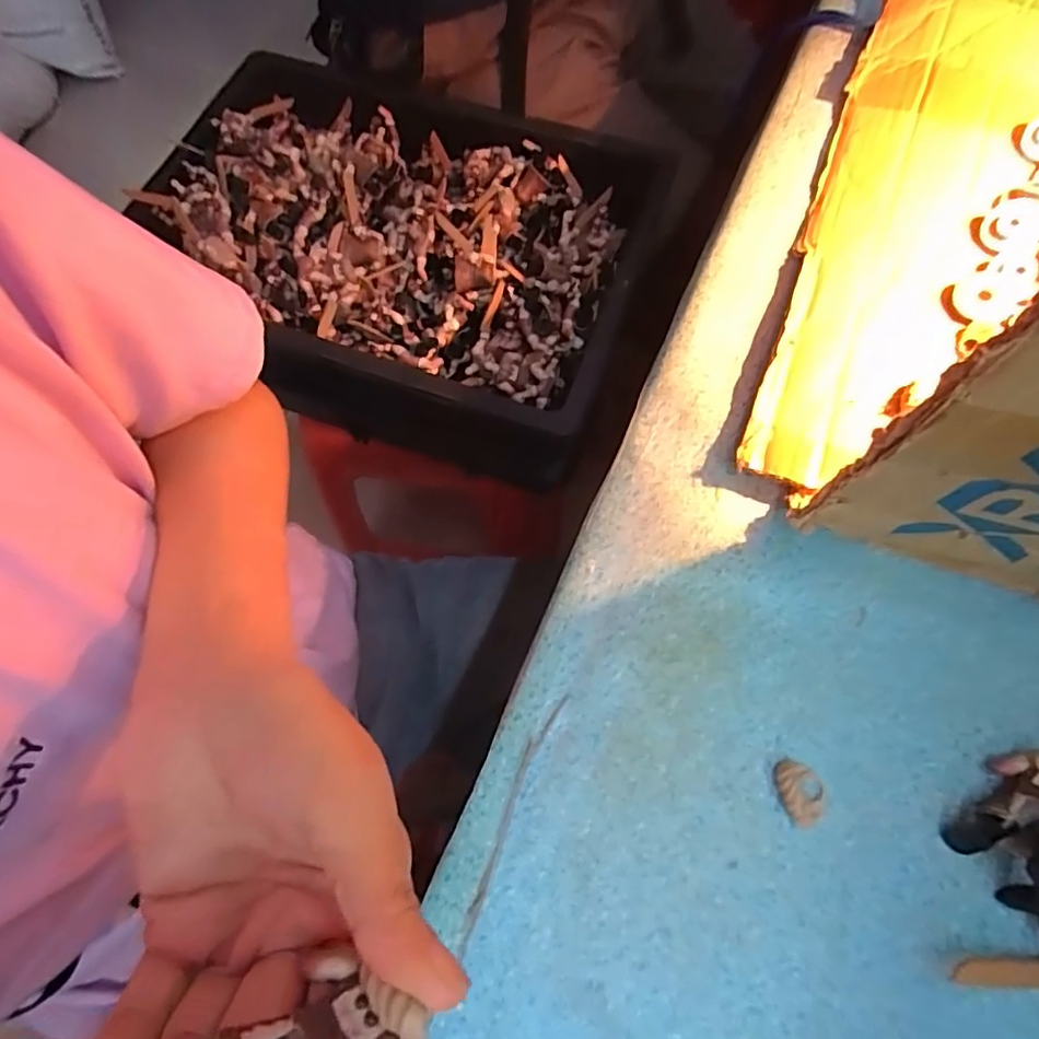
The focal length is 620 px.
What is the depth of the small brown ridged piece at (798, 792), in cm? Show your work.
Edge pixels: (781, 759), (816, 821)
True size ~ 2.9 cm
Apparent size = sqrt((816 - 781)**2 + (821 - 759)**2) = 71 px
Distance = focal length * true size / apparent size = 620 * 2.9 / 71 = 25.3 cm
